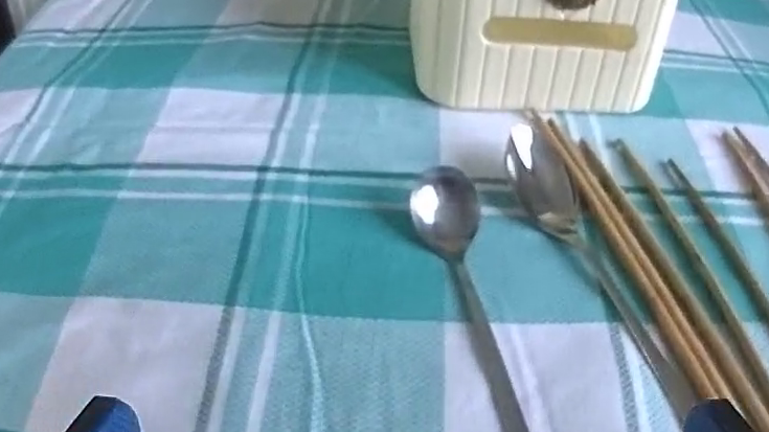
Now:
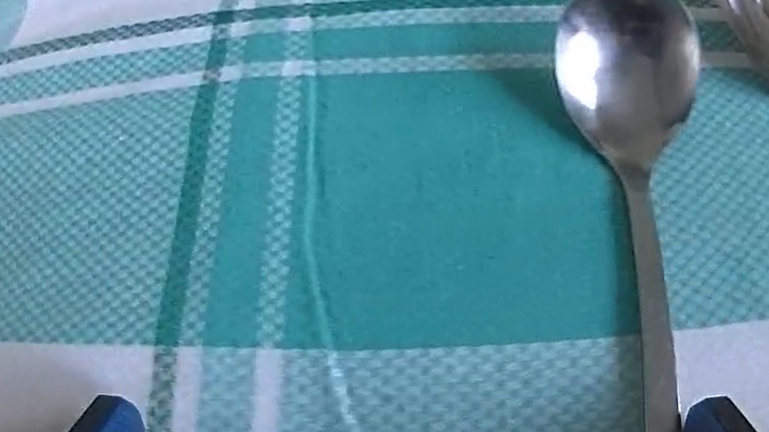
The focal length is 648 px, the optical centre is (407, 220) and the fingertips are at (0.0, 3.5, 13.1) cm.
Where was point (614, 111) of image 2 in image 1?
[442, 229]
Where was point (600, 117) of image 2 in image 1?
[434, 231]
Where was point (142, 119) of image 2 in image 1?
[221, 211]
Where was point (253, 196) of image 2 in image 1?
[274, 252]
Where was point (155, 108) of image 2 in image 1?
[227, 207]
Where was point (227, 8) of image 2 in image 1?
[265, 164]
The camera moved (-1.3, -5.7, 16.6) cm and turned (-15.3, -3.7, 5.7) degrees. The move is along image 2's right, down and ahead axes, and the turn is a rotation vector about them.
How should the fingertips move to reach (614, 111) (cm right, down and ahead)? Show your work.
Same point in image 1: (442, 229)
Lens distortion: too large to triangulate
Depth by eye ~ 13.5 cm
Right of the camera ~ 4.5 cm
Down from the camera ~ -2.4 cm
Offset = (right, down, depth) - fingertips = (4.5, -2.4, 13.5) - (0.0, 3.5, 13.1) = (4.5, -5.9, 0.4) cm
Between the fingers? no
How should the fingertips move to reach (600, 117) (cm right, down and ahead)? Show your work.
Same point in image 1: (434, 231)
Lens distortion: small
Corrected for the turn = (434, 231) rotated by (15.3, 3.7, -5.7) degrees = (470, 49)
Parallax in x = 470 - 600 = -130 px
Pixels from centre = 470 - 407 = 63 px
Depth = (focal length * move right - pixels from centre * move ahead) / parallax = (648 * (-1.3) - 63 * 16.6) / (-130) = (-842.4 - 1045.8) / (-130) = -1888.2 / (-130) = 14.5 cm
Right of the camera ~ 4.5 cm
Down from the camera ~ -2.4 cm
Offset = (right, down, depth) - fingertips = (4.5, -2.4, 14.5) - (0.0, 3.5, 13.1) = (4.5, -5.9, 1.4) cm
Between the fingers? no
